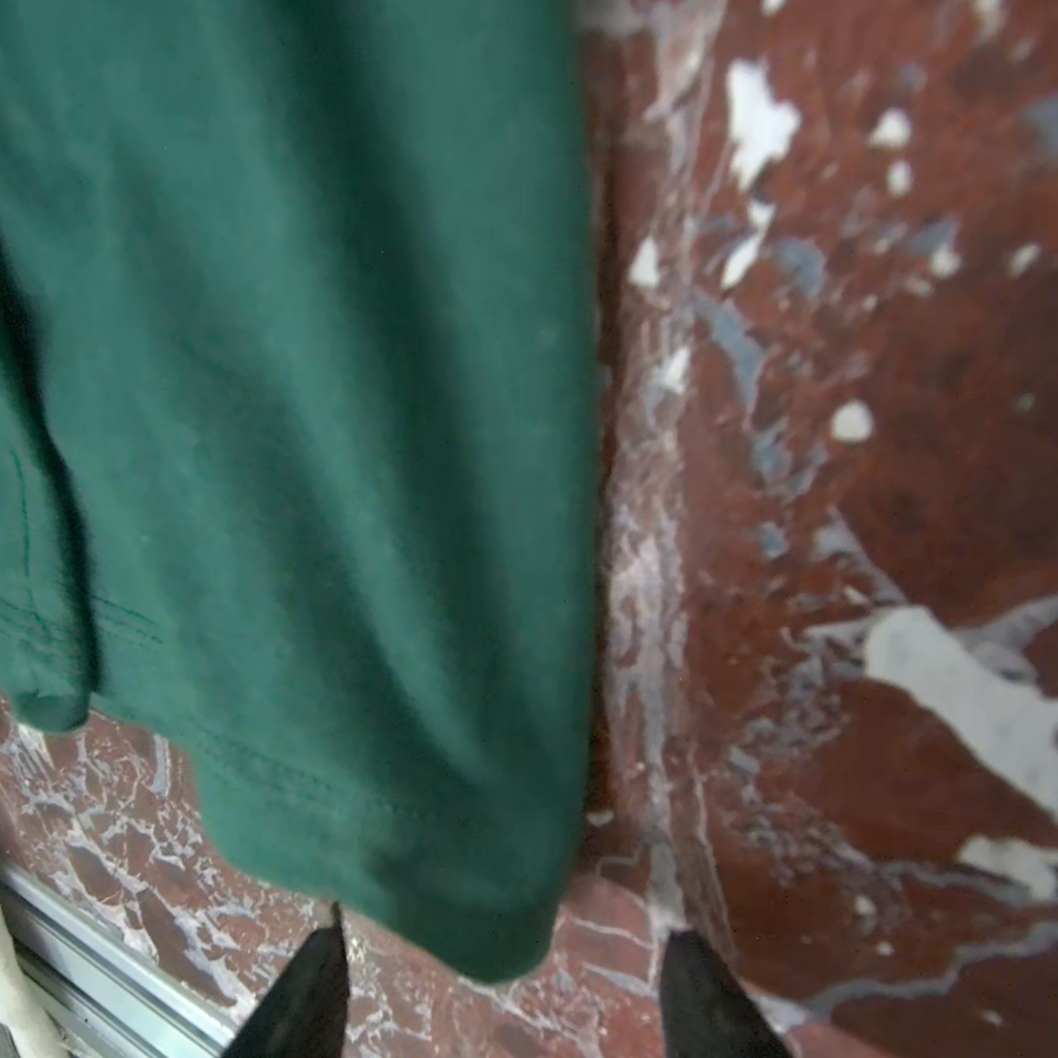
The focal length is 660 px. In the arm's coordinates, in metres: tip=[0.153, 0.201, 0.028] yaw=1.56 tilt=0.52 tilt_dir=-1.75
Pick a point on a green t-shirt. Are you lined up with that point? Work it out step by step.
Green t-shirt: at (162, 272)
Spot straight below the gripper: (509, 922)
Offset right in the image ≈ -0.052 m
Offset up in the image ≈ 0.085 m
Image right, in the arm's axes = (cos(yaw), sin(yaw)) = (cos(1.56), sin(1.56)) = (0.011, 1.000)
Image up, in the arm's axes = (-sin(yaw), cos(yaw)) = (-1.000, 0.011)
Move = offset right × image right + offset up × image up = -0.052 × (0.011, 1.000) + 0.085 × (-1.000, 0.011) = (-0.086, -0.051) m
Target = tip + move = (0.153, 0.201) + (-0.086, -0.051) = (0.067, 0.150) m
Distance to move = √((-0.086)² + (-0.051)²) = 0.100 m
Lined up (within 0.02 m)? 0.100 ≥ 0.02, so no
